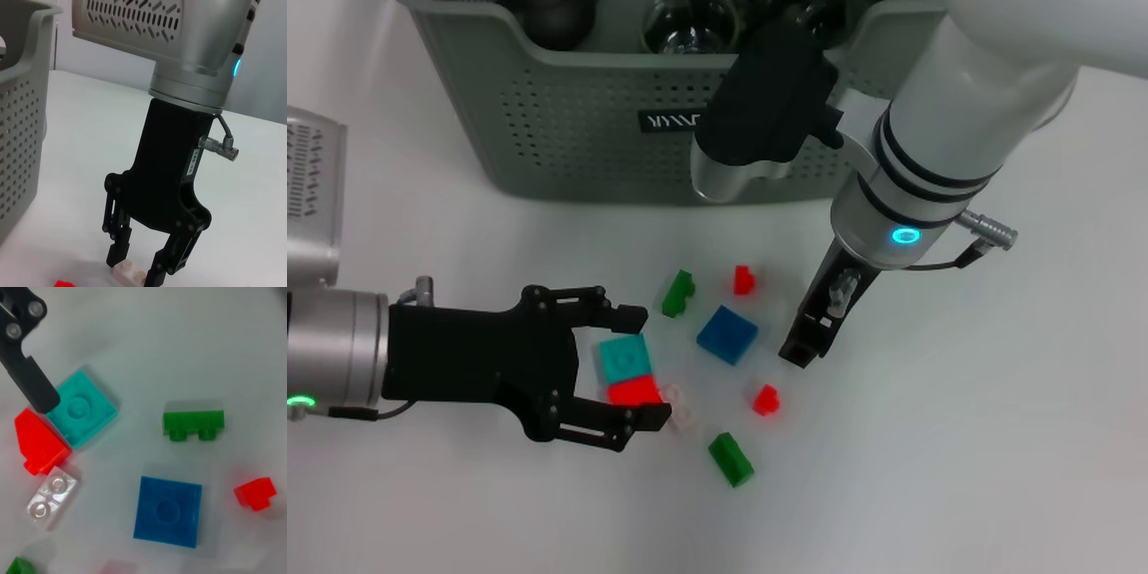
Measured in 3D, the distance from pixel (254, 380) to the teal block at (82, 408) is 99 millimeters.
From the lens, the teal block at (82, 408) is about 197 millimeters away.
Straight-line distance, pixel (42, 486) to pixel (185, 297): 138 millimeters.
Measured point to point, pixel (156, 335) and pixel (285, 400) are 83 millimeters apart.
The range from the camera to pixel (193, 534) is 184 millimeters.
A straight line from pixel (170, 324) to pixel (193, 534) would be 121 millimeters long.
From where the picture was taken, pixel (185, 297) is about 221 millimeters away.
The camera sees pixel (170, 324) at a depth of 217 millimeters.
